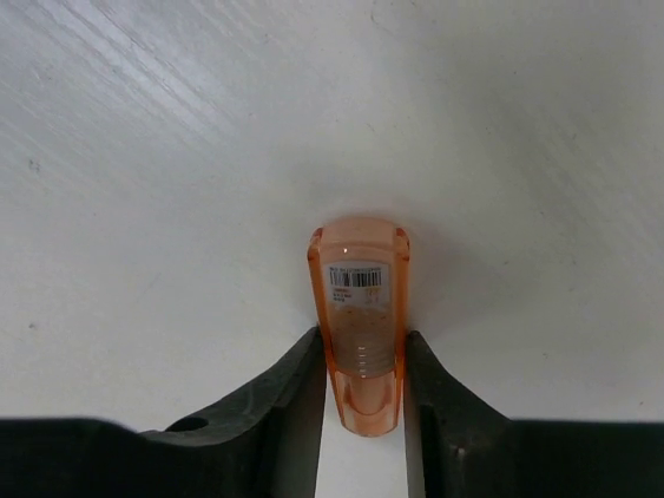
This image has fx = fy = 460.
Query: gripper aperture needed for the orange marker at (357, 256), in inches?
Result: 1.0 in wide.
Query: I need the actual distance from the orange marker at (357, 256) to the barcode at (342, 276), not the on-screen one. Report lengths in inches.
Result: ~0.3 in
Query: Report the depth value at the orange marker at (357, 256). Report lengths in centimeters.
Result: Depth: 11.5 cm.
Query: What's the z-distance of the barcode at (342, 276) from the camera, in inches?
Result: Roughly 4.6 in.
